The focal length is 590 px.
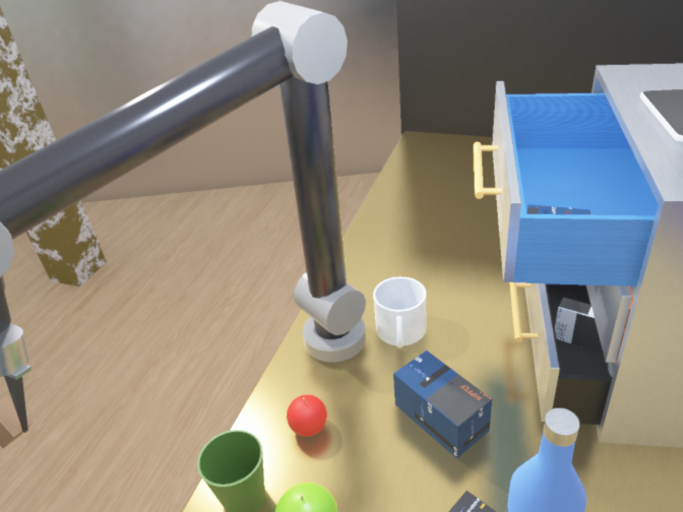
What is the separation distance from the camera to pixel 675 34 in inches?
53.36

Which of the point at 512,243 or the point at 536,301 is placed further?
the point at 536,301

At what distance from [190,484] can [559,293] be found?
4.594 ft

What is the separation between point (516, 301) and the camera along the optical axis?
39.20 inches

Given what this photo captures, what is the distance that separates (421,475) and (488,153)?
3.248 feet

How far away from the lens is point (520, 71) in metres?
1.53

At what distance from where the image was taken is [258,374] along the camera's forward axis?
2291mm

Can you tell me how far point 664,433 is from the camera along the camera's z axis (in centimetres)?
81.8

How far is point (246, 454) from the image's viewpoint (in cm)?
83.8

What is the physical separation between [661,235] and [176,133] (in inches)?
21.53

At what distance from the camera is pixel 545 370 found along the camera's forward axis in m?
0.85

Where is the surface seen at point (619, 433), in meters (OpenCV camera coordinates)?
(0.398, 0.254, 0.833)

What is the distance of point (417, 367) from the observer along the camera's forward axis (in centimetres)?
90.3

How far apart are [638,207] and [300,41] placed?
52.1 centimetres

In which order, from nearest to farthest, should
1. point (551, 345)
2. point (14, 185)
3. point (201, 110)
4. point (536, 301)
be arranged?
1. point (14, 185)
2. point (201, 110)
3. point (551, 345)
4. point (536, 301)

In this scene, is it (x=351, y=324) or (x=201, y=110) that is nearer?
(x=201, y=110)

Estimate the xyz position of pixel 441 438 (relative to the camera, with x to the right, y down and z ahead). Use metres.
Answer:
(0.147, 0.267, 0.864)
